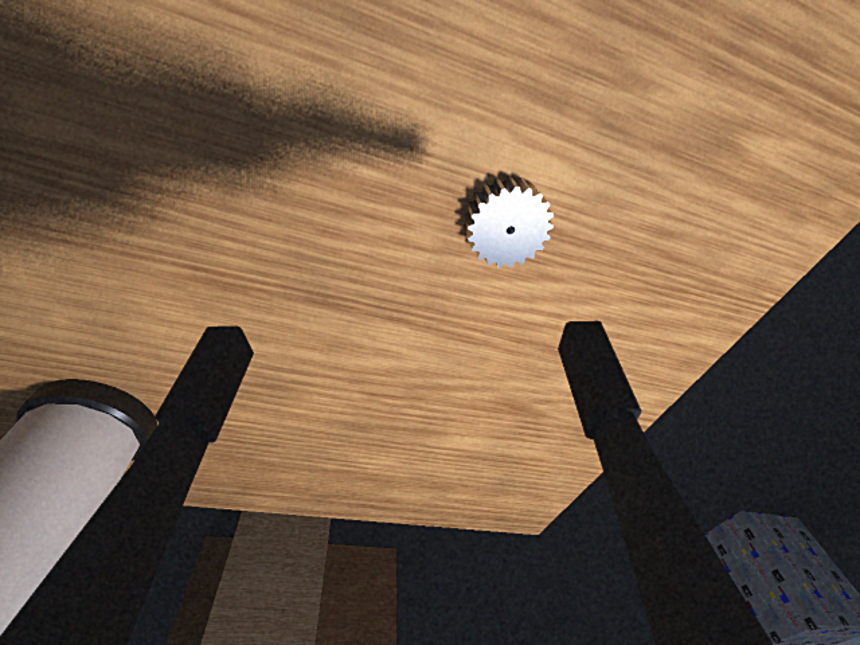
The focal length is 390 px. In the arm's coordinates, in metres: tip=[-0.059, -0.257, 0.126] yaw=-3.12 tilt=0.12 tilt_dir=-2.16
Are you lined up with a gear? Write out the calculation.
Gear: pixel (507, 222)
Where the gripper would land: (399, 189)
Offset right in the picture ~ 0.062 m
Offset up in the picture ~ -0.015 m
Picture right, in the arm's axes = (cos(yaw), sin(yaw)) = (cos(-3.12), sin(-3.12)) = (-1.000, -0.022)
Picture up, in the arm's axes = (-sin(yaw), cos(yaw)) = (0.022, -1.000)
Move = offset right * picture right + offset up * picture up = 0.062 * (-1.000, -0.022) + (-0.015) * (0.022, -1.000) = (-0.062, 0.014) m
New position = tip + move = (-0.059, -0.257) + (-0.062, 0.014) = (-0.121, -0.243) m
Length of the move = sqrt((-0.062)**2 + 0.014**2) = 0.064 m
Lined up (within 0.02 m)? 0.064 >= 0.02, so no
